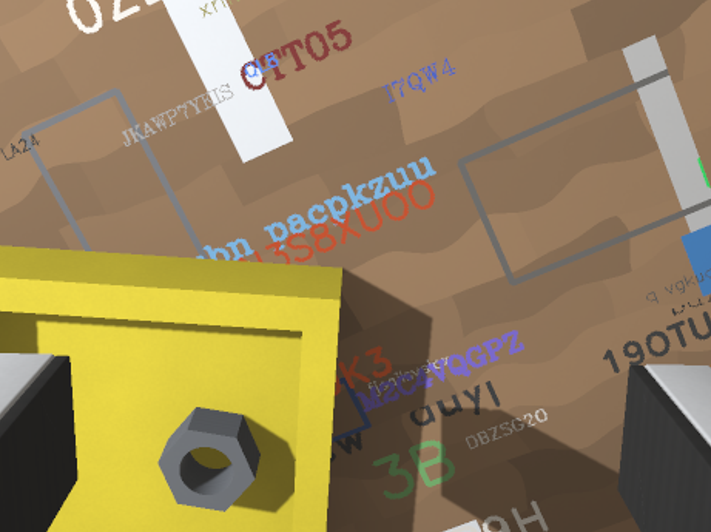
In the camera picture, the jaws need to travel toward pixel (343,0) by going up.
As shown by the wrist cam, the gripper reaches the nut in aim by moving down.
The left/right displacement of the nut relative to the tool tip is 0.03 m to the left.
